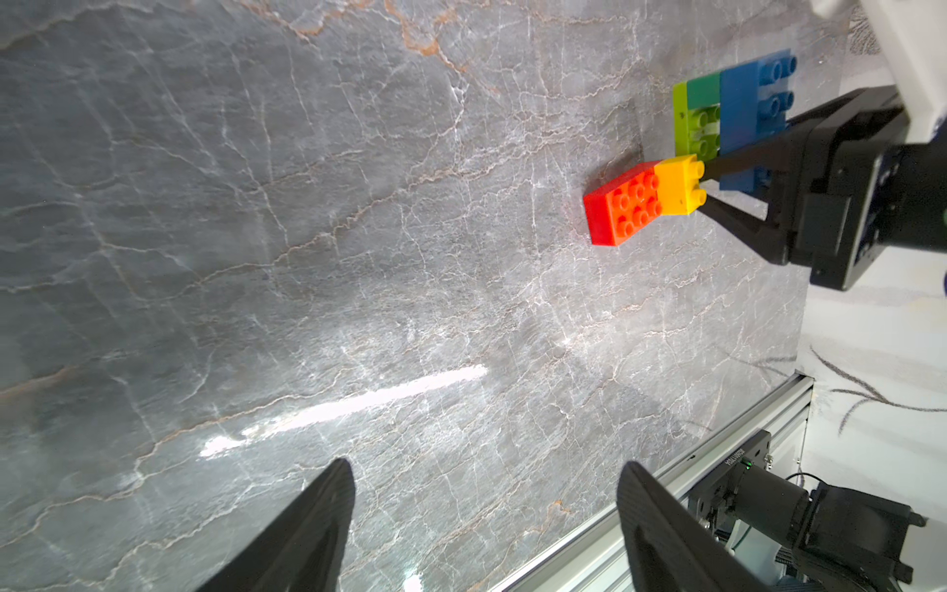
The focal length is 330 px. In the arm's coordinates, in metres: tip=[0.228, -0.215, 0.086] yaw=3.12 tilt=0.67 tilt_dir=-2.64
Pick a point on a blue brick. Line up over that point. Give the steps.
Blue brick: pixel (754, 83)
Spot straight below the gripper: (390, 386)
Error right in the image ≈ 0.179 m
Error up in the image ≈ 0.142 m
Image right, in the arm's axes = (cos(yaw), sin(yaw)) = (cos(3.12), sin(3.12)) = (-1.000, 0.022)
Image up, in the arm's axes = (-sin(yaw), cos(yaw)) = (-0.022, -1.000)
Move = error right · image right + error up · image up = 0.179 · (-1.000, 0.022) + 0.142 · (-0.022, -1.000) = (-0.182, -0.138) m
Goal = tip + move = (0.228, -0.215) + (-0.182, -0.138) = (0.046, -0.353) m
Distance to move = √((-0.182)² + (-0.138)²) = 0.228 m
Already lined up (within 0.02 m)? 0.228 ≥ 0.02, so no
